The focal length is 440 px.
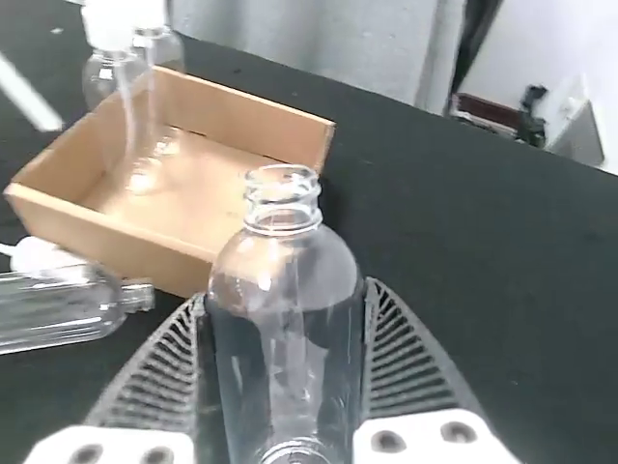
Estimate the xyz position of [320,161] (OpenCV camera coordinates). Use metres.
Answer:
(0.012, -0.047, 0.320)

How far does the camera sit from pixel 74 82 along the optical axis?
38.2cm

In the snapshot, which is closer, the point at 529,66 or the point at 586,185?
the point at 586,185

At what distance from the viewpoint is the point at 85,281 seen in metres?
0.254

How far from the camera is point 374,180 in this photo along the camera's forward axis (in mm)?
346

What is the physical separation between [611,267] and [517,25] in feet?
3.252

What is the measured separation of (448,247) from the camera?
31.5 centimetres

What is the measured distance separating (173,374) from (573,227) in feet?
1.134

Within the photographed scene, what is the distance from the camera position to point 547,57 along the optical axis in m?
1.108

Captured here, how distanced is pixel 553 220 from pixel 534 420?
0.164m

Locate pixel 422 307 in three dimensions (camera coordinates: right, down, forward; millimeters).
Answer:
(76, 52, 282)

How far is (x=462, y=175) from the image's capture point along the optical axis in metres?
0.364

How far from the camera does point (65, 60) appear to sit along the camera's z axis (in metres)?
0.401

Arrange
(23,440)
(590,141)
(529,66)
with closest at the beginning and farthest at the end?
1. (23,440)
2. (590,141)
3. (529,66)

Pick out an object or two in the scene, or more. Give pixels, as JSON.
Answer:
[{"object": "upright clear bottle", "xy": [286, 309]}]

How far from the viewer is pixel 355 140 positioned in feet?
1.222

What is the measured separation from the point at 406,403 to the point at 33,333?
23.0cm

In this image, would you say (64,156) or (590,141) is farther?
(590,141)
